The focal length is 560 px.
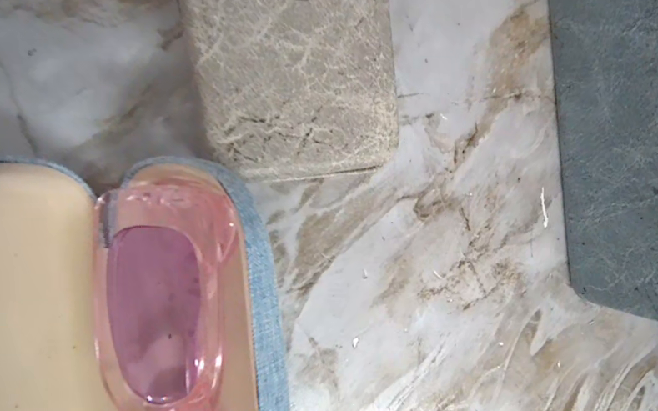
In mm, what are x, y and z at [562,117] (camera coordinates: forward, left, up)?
(252, -110, 38)

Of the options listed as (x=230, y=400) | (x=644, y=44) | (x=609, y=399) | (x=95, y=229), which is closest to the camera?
(x=230, y=400)

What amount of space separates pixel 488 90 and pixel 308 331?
0.404 feet

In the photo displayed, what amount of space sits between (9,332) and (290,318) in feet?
0.29

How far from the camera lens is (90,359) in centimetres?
18.9

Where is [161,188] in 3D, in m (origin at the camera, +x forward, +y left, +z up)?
(0.172, 0.047, 0.003)

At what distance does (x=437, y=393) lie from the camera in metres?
0.24

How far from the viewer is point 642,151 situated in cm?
21.9

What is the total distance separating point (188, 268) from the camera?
169 millimetres

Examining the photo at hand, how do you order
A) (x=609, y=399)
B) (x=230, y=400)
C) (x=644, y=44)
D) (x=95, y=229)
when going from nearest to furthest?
(x=230, y=400) → (x=95, y=229) → (x=644, y=44) → (x=609, y=399)

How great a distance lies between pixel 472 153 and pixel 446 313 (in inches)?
2.61

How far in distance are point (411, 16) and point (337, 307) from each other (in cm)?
11.2

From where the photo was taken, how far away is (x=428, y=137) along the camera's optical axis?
23.3 centimetres

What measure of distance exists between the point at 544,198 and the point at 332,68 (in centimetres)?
12.9

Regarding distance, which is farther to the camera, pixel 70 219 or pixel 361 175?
pixel 361 175

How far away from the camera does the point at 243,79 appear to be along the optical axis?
6.97 inches

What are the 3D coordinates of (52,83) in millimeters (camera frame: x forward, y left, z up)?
(192, 83, 34)

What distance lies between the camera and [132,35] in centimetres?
19.9

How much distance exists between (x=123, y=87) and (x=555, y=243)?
19.4 cm

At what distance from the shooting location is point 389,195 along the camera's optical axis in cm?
22.8

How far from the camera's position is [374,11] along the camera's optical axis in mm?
191

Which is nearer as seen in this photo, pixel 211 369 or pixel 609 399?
pixel 211 369

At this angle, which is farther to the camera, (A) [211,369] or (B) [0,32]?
(B) [0,32]
